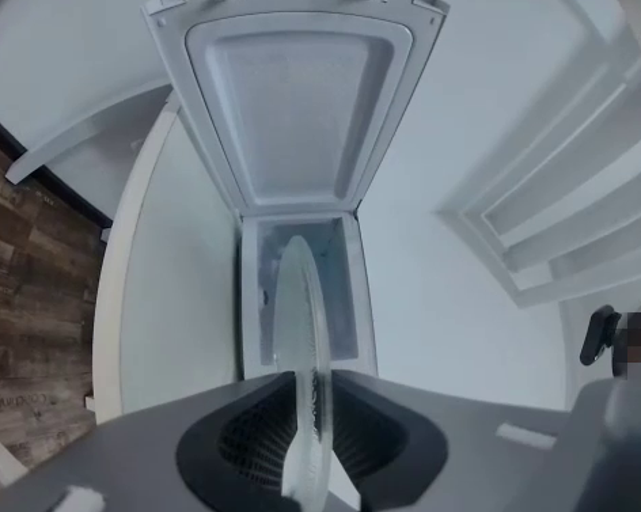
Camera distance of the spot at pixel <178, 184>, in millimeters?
195 mm
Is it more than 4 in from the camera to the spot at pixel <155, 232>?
Yes
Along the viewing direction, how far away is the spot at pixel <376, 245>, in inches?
32.7 in
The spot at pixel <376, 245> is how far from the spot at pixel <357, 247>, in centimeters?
45.7 cm
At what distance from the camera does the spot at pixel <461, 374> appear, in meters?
0.669 m
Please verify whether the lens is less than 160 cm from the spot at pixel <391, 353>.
Yes
